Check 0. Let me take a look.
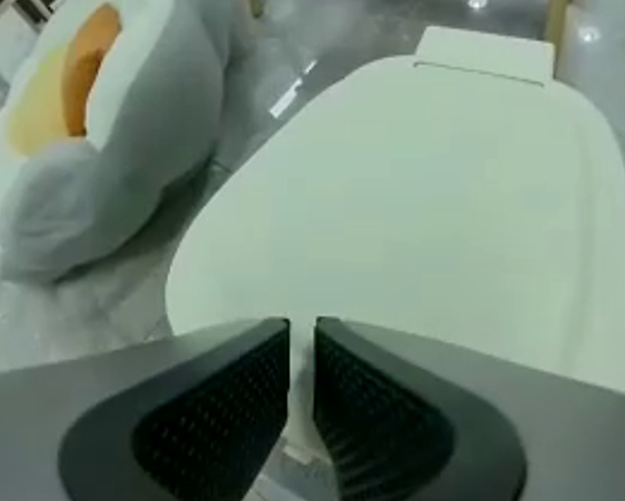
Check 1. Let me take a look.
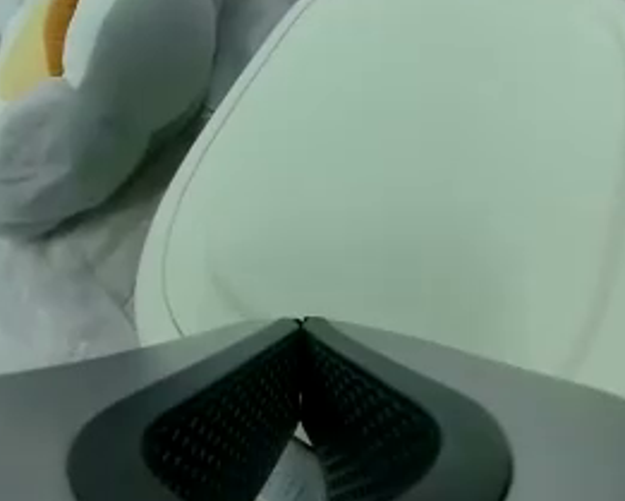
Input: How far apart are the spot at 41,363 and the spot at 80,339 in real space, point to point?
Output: 5.0 inches
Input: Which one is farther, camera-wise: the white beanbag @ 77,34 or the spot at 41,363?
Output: The spot at 41,363
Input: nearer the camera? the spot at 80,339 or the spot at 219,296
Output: The spot at 219,296
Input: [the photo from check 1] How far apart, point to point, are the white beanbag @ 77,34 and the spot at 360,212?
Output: 18.9 inches
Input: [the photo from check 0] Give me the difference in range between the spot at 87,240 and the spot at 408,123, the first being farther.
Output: 14.0 inches
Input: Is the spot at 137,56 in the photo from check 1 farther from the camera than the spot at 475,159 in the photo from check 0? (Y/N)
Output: Y
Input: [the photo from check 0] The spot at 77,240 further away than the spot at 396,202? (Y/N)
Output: Y
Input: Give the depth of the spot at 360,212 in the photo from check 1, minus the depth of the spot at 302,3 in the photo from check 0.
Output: -30.1 inches
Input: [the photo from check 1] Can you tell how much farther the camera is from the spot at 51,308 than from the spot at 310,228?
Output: 21.2 inches
